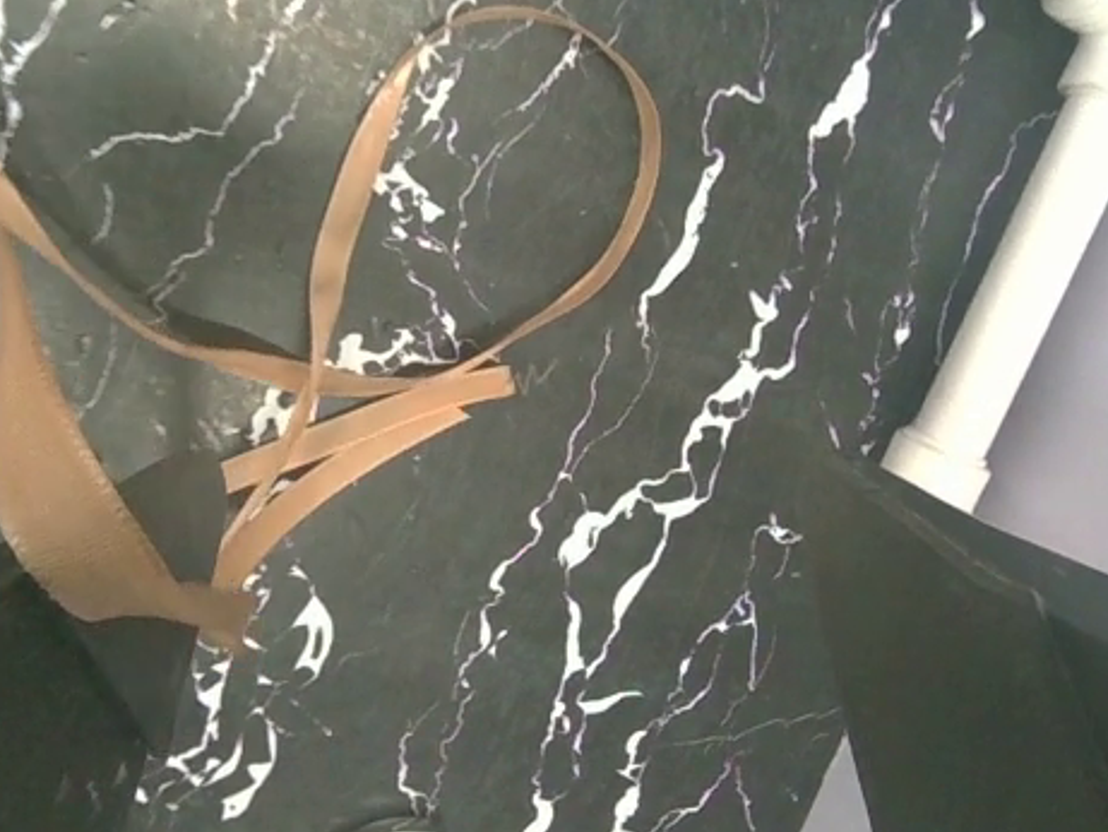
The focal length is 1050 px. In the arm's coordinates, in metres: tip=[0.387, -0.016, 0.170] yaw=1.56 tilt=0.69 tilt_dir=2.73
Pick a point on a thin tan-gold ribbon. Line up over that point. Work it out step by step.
Thin tan-gold ribbon: pixel (85, 551)
Going straight down, the gripper lands at: (337, 274)
Offset right in the picture ≈ -0.054 m
Offset up in the picture ≈ 0.008 m (measured in the arm's xy plane; from this camera angle, the point appears below the landing spot)
Picture right, in the arm's axes = (cos(yaw), sin(yaw)) = (cos(1.56), sin(1.56)) = (0.011, 1.000)
Picture up, in the arm's axes = (-sin(yaw), cos(yaw)) = (-1.000, 0.011)
Move = offset right × picture right + offset up × picture up = -0.054 × (0.011, 1.000) + 0.008 × (-1.000, 0.011) = (-0.009, -0.054) m
Target = tip + move = (0.387, -0.016) + (-0.009, -0.054) = (0.378, -0.070) m
Length of the move = √((-0.009)² + (-0.054)²) = 0.055 m
Lined up before moving (within 0.02 m)? 0.055 ≥ 0.02, so no
